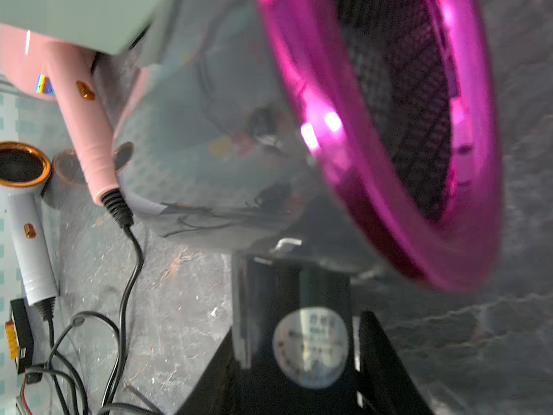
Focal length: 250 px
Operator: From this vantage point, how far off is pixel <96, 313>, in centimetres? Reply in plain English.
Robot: Approximately 31.6 centimetres.
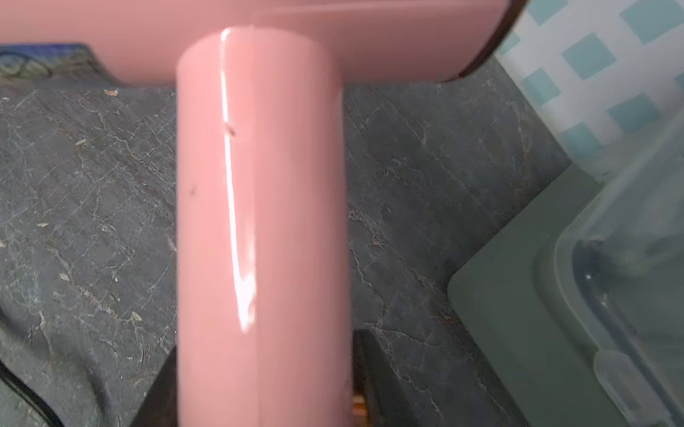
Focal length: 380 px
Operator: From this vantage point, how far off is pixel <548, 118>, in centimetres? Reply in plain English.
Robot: Approximately 42.1 centimetres.
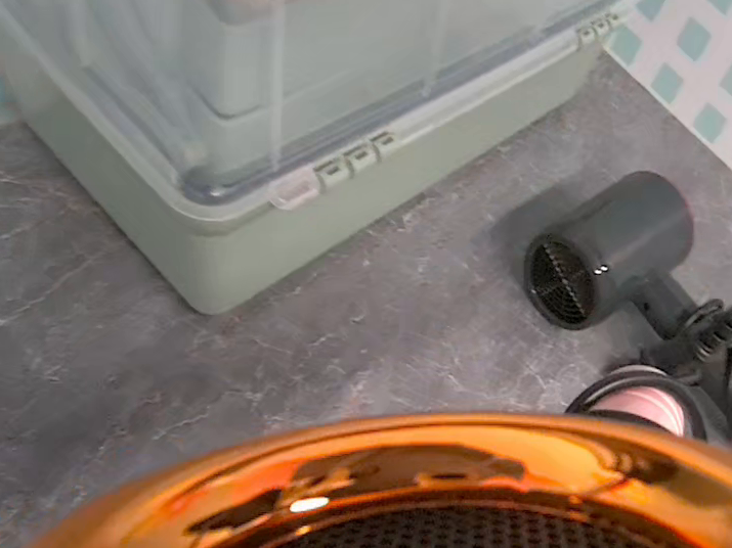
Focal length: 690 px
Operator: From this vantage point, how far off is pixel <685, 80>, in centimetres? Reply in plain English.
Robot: Approximately 69.7 centimetres.
